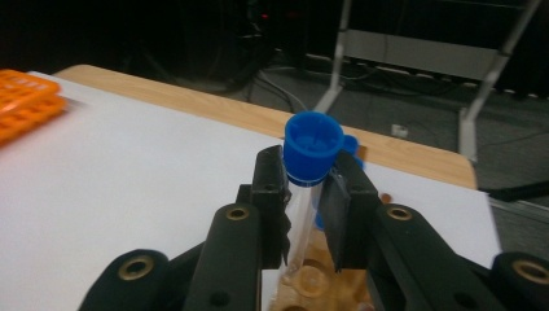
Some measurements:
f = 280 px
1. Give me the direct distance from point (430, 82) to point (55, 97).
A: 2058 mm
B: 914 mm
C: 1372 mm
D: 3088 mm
A
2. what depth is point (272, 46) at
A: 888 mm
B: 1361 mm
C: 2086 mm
C
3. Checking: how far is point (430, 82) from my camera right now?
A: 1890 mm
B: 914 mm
A
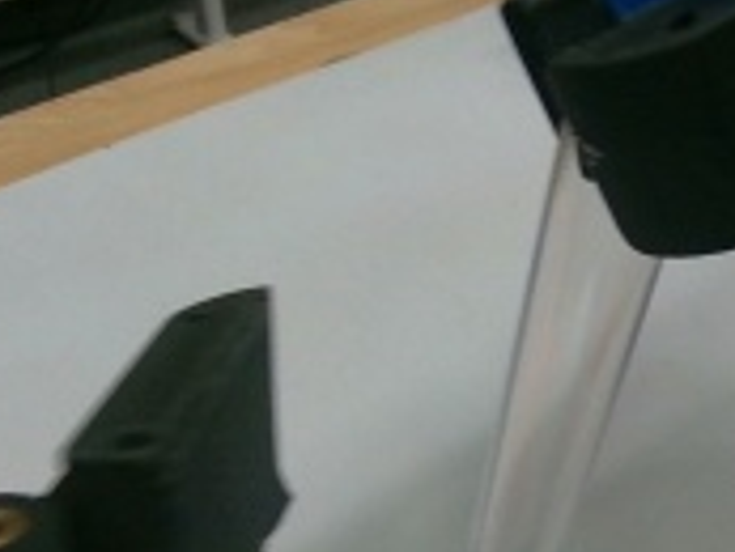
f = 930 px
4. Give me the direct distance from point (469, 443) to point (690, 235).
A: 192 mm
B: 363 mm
A
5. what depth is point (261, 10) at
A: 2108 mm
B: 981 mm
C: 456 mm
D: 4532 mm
A
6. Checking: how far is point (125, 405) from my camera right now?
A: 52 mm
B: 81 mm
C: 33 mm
B
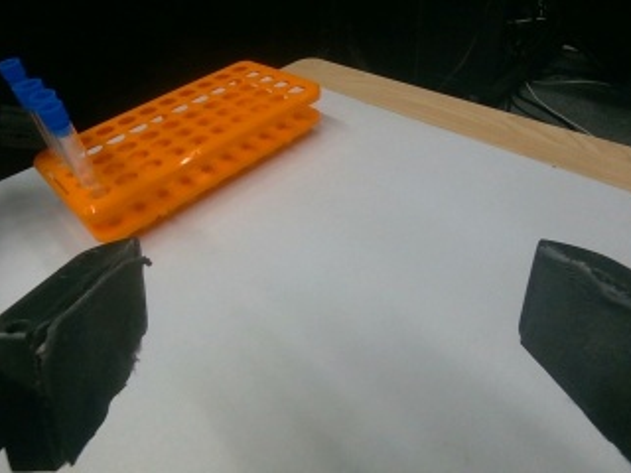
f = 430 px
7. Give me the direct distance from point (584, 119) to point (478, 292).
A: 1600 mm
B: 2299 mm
A
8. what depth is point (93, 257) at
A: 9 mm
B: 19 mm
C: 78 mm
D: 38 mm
C
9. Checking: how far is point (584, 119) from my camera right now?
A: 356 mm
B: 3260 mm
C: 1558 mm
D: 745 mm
C
